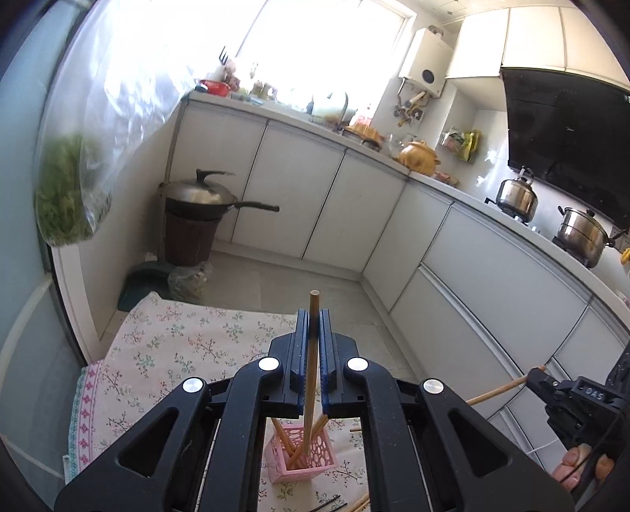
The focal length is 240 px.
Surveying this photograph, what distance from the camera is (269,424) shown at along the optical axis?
1.146 feet

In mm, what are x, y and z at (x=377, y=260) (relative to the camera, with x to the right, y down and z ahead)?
(365, 20, 1394)

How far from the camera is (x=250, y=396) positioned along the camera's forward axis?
62 millimetres

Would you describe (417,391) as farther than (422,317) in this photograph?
No

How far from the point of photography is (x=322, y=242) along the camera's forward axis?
4.442ft

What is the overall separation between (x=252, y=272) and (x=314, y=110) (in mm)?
1062

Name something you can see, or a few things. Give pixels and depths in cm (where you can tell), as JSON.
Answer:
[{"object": "pink holder", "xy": [303, 453]}, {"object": "desk", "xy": [165, 347], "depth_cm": 39.1}]

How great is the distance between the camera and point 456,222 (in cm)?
89.5

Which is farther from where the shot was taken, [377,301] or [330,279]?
[330,279]

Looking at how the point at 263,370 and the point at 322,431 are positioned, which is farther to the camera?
the point at 322,431

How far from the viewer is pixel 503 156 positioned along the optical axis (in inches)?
44.64

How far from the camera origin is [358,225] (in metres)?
1.347

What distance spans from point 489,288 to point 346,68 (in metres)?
1.684

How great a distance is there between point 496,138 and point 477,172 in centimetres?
31.1

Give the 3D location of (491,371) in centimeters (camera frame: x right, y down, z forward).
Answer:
(59.6, 38.4, 58.9)

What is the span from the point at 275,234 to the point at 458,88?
5.457 feet

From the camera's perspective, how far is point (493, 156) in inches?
47.75

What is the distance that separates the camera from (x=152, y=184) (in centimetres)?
80.3
